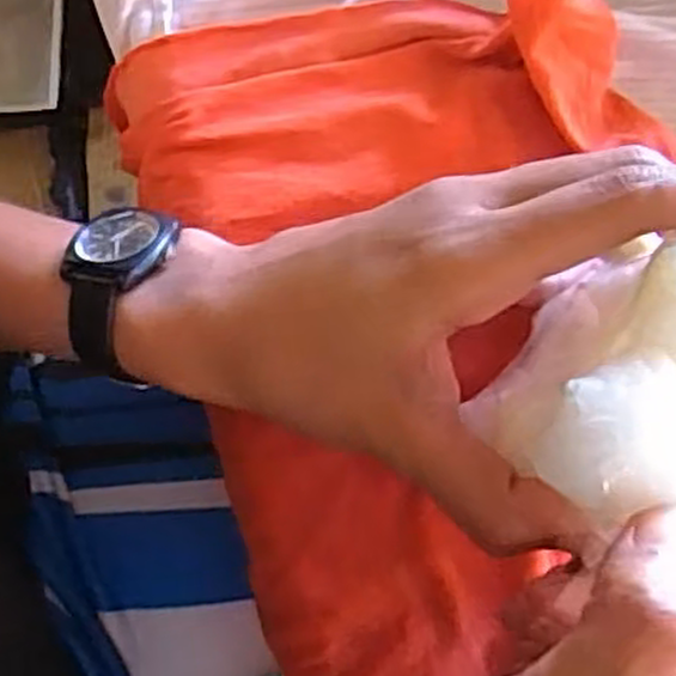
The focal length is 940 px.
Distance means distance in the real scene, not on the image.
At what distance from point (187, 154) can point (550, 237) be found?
148mm

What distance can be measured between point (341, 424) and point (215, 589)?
0.230 metres

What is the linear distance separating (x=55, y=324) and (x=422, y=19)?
164 mm

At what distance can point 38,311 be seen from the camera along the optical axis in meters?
0.281

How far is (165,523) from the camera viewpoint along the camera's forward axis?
0.448 metres

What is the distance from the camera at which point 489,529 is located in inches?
9.03

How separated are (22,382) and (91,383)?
35mm

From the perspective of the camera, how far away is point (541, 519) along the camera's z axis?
0.225 meters

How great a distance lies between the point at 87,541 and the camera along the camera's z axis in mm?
441

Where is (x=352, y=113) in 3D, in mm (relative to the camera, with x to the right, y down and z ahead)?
(5, -79, 323)

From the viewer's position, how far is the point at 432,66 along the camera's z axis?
1.072 ft

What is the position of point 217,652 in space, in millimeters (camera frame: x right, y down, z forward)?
(-62, 157, 481)

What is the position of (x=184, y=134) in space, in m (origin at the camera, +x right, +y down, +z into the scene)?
(-0.053, -0.071, 0.318)

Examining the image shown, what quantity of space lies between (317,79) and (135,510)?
9.06 inches

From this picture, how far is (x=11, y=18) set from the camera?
2.432 feet

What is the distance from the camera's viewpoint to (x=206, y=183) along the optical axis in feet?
1.034

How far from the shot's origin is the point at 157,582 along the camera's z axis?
441mm

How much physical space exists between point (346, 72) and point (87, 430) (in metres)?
0.230
